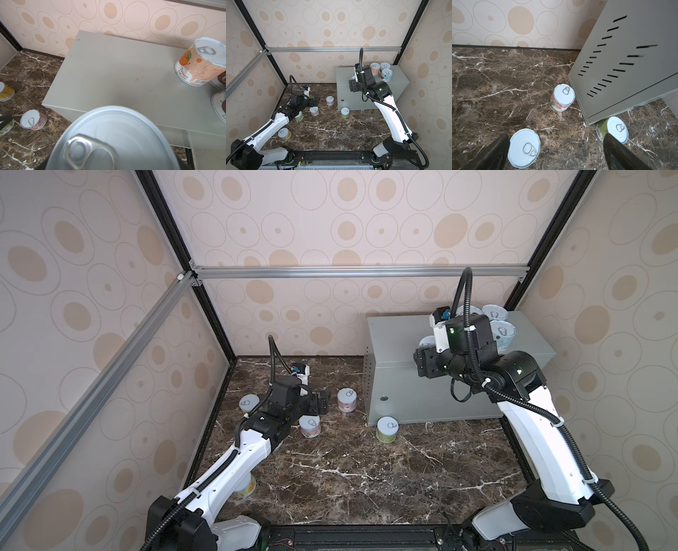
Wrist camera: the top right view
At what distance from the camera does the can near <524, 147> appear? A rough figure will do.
Maybe 221mm.

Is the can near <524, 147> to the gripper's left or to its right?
Left, judging by the image.

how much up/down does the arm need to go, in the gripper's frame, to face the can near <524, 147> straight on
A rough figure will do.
Jog 134mm down.

